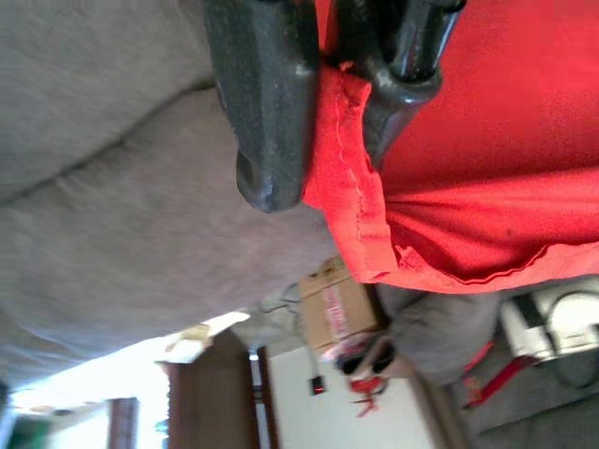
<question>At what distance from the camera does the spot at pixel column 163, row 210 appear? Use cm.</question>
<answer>39.9 cm</answer>
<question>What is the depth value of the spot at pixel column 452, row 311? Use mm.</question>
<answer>857 mm</answer>
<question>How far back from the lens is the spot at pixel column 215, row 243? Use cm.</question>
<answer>41.8 cm</answer>
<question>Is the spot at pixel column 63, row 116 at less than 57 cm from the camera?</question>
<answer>yes</answer>
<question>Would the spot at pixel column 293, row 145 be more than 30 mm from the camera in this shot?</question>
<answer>yes</answer>
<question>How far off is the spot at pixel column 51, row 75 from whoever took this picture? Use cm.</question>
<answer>34.8 cm</answer>
